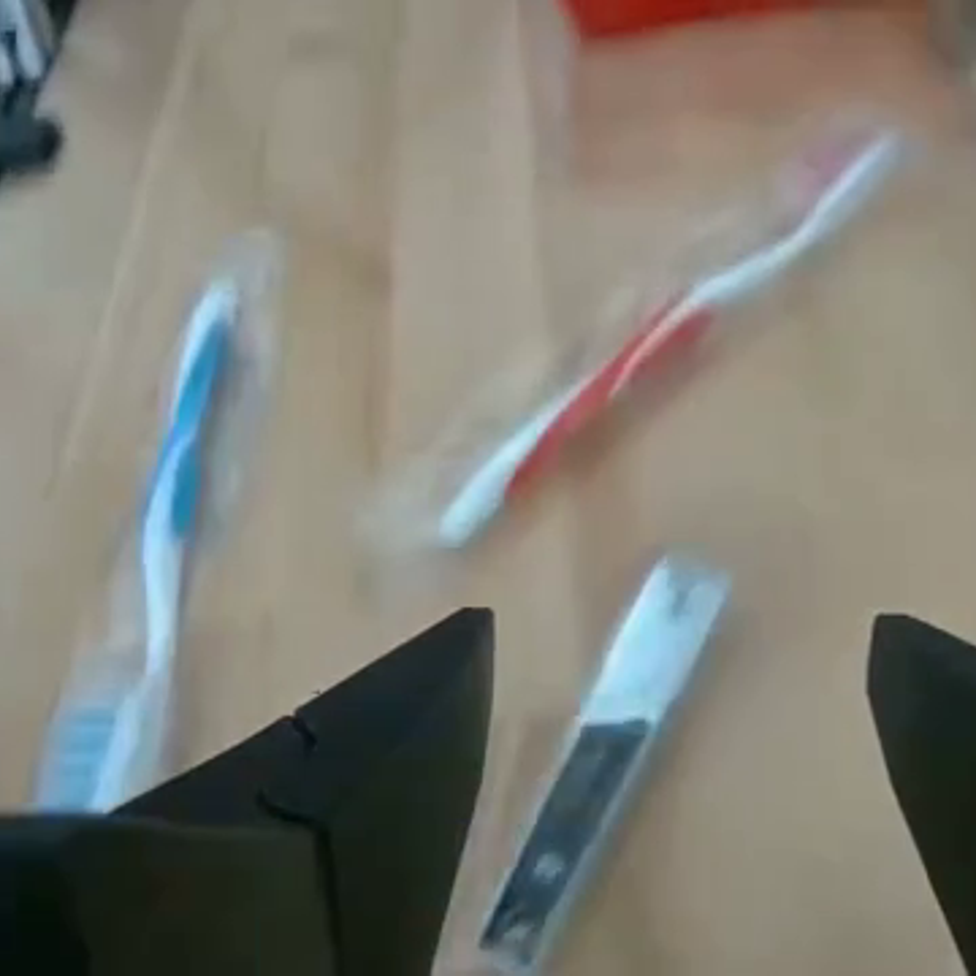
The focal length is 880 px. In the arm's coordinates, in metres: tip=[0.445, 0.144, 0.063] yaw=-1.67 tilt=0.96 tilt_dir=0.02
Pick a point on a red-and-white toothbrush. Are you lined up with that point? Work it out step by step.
Red-and-white toothbrush: pixel (665, 326)
Spot straight below the gripper: (734, 788)
Gap right in the image ≈ -0.009 m
Gap up in the image ≈ 0.112 m
Image right, in the arm's axes = (cos(yaw), sin(yaw)) = (cos(-1.67), sin(-1.67)) = (-0.099, -0.995)
Image up, in the arm's axes = (-sin(yaw), cos(yaw)) = (0.995, -0.099)
Move = gap right * image right + gap up * image up = -0.009 * (-0.099, -0.995) + 0.112 * (0.995, -0.099) = (0.112, -0.002) m
Goal = tip + move = (0.445, 0.144) + (0.112, -0.002) = (0.557, 0.142) m
Length of the move = sqrt(0.112^2 + (-0.002)^2) = 0.112 m
Lined up (within 0.02 m)? 0.112 >= 0.02, so no
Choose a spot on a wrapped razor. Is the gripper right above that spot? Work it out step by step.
Wrapped razor: pixel (600, 746)
Spot straight below the gripper: (734, 788)
Gap right in the image ≈ -0.024 m
Gap up in the image ≈ 0.006 m
Image right, in the arm's axes = (cos(yaw), sin(yaw)) = (cos(-1.67), sin(-1.67)) = (-0.099, -0.995)
Image up, in the arm's axes = (-sin(yaw), cos(yaw)) = (0.995, -0.099)
Move = gap right * image right + gap up * image up = -0.024 * (-0.099, -0.995) + 0.006 * (0.995, -0.099) = (0.008, 0.023) m
Goal = tip + move = (0.445, 0.144) + (0.008, 0.023) = (0.453, 0.167) m
Length of the move = sqrt(0.008^2 + 0.023^2) = 0.024 m
Lined up (within 0.02 m)? 0.024 >= 0.02, so no
